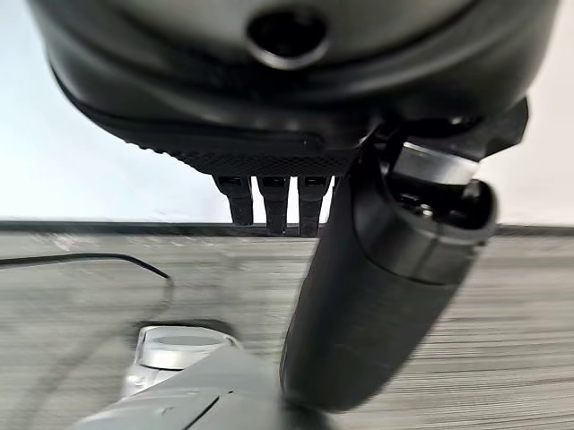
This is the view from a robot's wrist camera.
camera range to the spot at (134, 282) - 0.55 m
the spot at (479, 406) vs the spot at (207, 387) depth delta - 0.29 m
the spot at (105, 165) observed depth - 0.49 m
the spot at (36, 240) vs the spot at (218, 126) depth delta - 0.51 m
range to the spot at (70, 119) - 0.42 m
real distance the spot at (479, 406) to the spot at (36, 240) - 0.97 m
